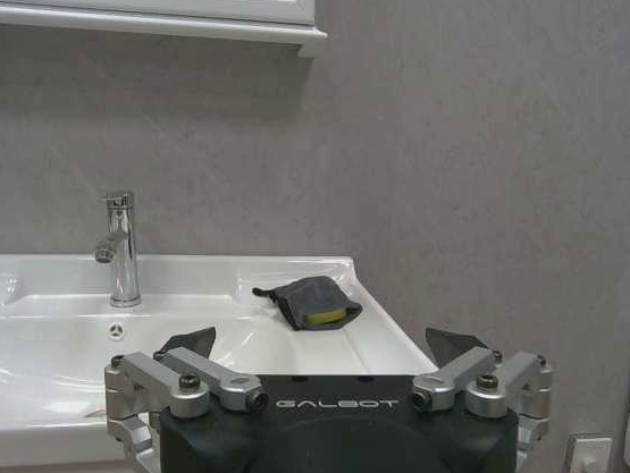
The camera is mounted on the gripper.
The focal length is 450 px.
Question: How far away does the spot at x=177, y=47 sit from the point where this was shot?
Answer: 74.7 centimetres

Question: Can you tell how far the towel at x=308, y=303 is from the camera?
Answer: 67.4 centimetres

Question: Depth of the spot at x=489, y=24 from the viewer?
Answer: 83.1 centimetres

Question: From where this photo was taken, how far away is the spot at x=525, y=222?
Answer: 91.3 centimetres

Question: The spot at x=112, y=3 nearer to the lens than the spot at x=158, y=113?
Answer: yes

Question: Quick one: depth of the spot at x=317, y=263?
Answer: 82.7 centimetres

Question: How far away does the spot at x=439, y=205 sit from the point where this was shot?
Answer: 87.8 centimetres

